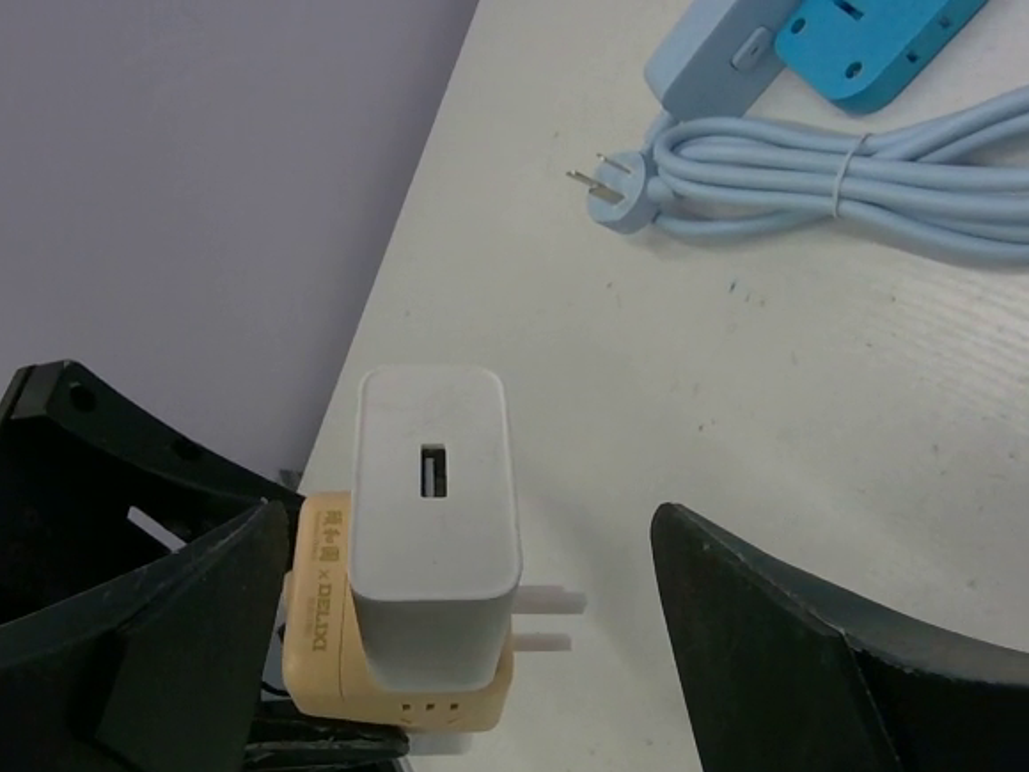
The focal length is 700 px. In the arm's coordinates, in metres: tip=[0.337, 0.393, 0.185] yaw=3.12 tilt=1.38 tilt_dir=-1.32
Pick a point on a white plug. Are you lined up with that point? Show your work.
White plug: pixel (435, 497)
Where the gripper would land if it went straight down: (866, 589)
Gap right in the picture ~ 0.012 m (measured parallel to the ground, though from here the point appears left of the landing spot)
Gap up in the picture ~ -0.001 m
Picture right, in the arm's axes = (cos(yaw), sin(yaw)) = (cos(3.12), sin(3.12)) = (-1.000, 0.022)
Picture up, in the arm's axes = (-sin(yaw), cos(yaw)) = (-0.022, -1.000)
Move = gap right * picture right + gap up * picture up = 0.012 * (-1.000, 0.022) + (-0.001) * (-0.022, -1.000) = (-0.012, 0.001) m
Goal = tip + move = (0.337, 0.393) + (-0.012, 0.001) = (0.325, 0.394) m
Distance to move = sqrt((-0.012)**2 + 0.001**2) = 0.012 m
Lined up (within 0.02 m)? 0.012 < 0.02, so yes
